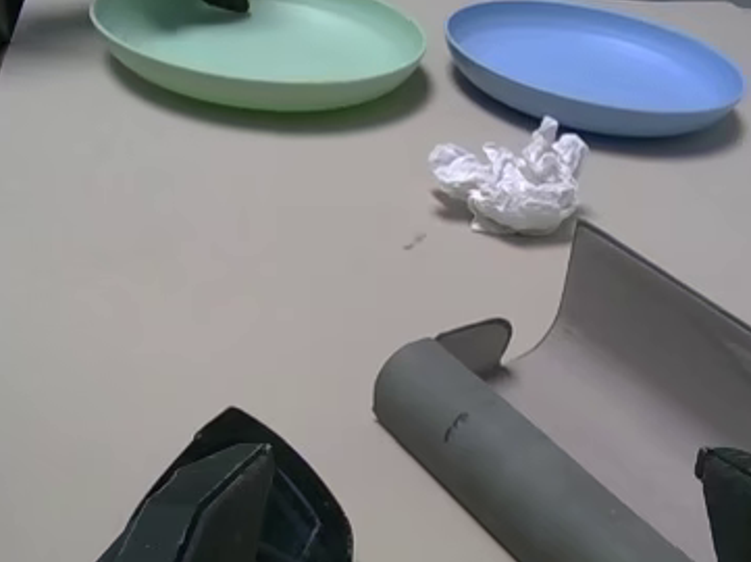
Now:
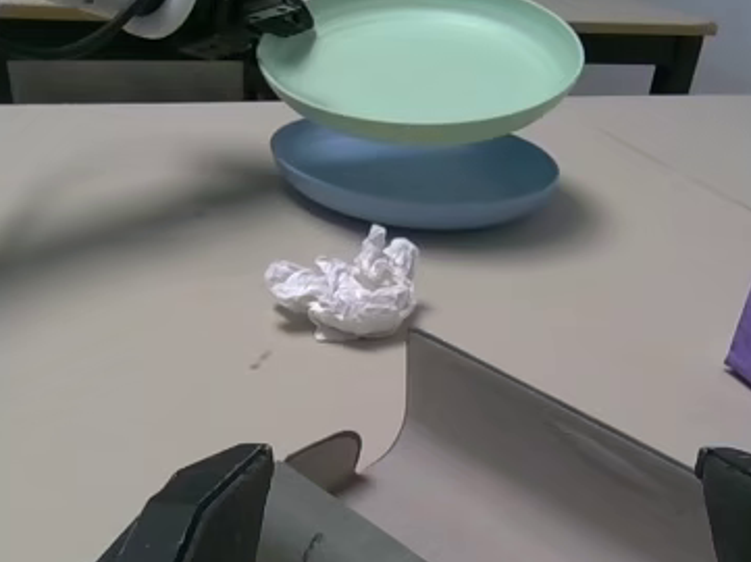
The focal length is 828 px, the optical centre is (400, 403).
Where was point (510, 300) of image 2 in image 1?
[676, 215]
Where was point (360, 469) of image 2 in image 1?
[506, 360]
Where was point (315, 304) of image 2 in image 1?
[475, 193]
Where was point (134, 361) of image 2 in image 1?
[292, 226]
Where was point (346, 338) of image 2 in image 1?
[502, 231]
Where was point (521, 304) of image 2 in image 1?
[687, 221]
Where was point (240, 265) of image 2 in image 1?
[402, 145]
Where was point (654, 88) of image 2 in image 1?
out of view
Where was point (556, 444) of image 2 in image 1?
[717, 362]
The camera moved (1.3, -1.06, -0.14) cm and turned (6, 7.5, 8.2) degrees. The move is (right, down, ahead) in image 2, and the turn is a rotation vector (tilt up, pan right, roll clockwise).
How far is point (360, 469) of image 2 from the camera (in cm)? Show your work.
In image 1: (506, 360)
Lens distortion: small
Corrected for the turn = (506, 360) rotated by (-6, -7.5, -8.2) degrees = (396, 440)
Shift in x = 396 - 360 = 36 px
Pixels from centre = 396 - 400 = -4 px
Depth = (focal length * move right - pixels from centre * move ahead) / shift = (828 * 1.3 - (-4) * (-0.14)) / 36 = (1076.4 - 0.56) / 36 = 1075.84 / 36 = 29.9 cm
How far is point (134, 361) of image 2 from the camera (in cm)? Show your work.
In image 1: (292, 226)
Lens distortion: small
Corrected for the turn = (292, 226) rotated by (-6, -7.5, -8.2) degrees = (164, 336)
Shift in x = 164 - 134 = 30 px
Pixels from centre = 164 - 400 = -236 px
Depth = (focal length * move right - pixels from centre * move ahead) / shift = (828 * 1.3 - (-236) * (-0.14)) / 30 = (1076.4 - 33.04) / 30 = 1043.36 / 30 = 34.8 cm
